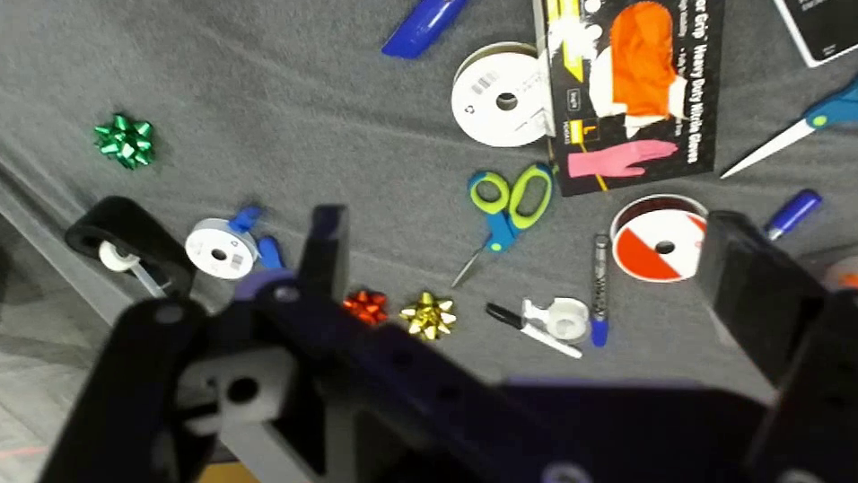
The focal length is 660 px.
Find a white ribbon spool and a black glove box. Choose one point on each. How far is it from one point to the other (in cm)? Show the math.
White ribbon spool: pixel (497, 98), depth ≈ 61.1 cm
Black glove box: pixel (636, 34), depth ≈ 49.3 cm
Offset in the image plane ≈ 9.5 cm
Depth offset = 61.1 - 49.3 = 11.8 cm
Straight-line distance = sqrt(offset in the image plane^2 + depth offset^2) = sqrt(9.5^2 + 11.8^2) = 15.1 cm
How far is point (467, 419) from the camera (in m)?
0.080
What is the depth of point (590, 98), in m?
0.524
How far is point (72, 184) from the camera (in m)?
0.785
